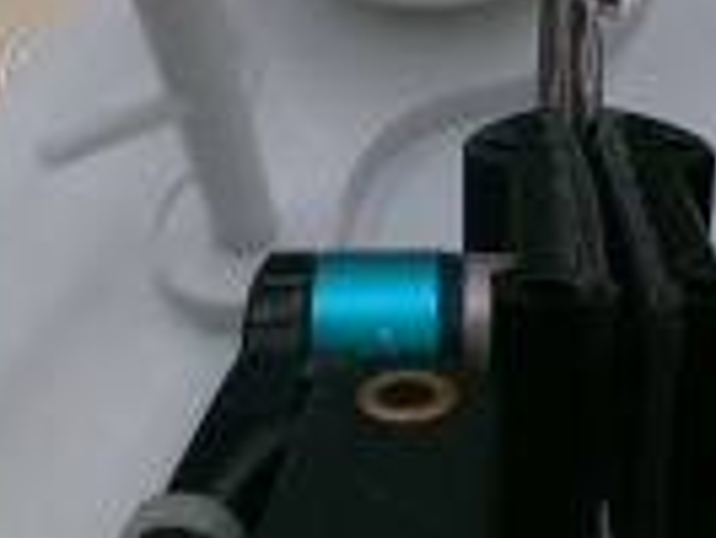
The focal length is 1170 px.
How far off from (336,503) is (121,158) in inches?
13.43

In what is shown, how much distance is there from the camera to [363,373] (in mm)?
74

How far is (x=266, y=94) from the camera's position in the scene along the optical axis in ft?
1.27

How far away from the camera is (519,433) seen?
0.08 meters

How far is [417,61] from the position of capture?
38.8cm

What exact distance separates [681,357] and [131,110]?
0.22m

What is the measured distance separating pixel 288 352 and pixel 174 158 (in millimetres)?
312

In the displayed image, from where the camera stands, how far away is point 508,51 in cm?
38.6

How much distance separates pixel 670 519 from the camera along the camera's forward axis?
0.08m

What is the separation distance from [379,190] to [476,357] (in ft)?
0.97

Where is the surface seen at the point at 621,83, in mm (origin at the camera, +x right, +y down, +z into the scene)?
(91, -64, 392)

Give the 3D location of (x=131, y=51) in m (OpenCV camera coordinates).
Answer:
(-0.079, -0.078, 0.416)

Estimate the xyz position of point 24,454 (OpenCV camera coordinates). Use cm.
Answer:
(-9.2, 5.1, 34.1)

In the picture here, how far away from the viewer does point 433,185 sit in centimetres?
37.7

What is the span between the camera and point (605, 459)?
0.09m

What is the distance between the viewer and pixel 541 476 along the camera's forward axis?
0.271 ft
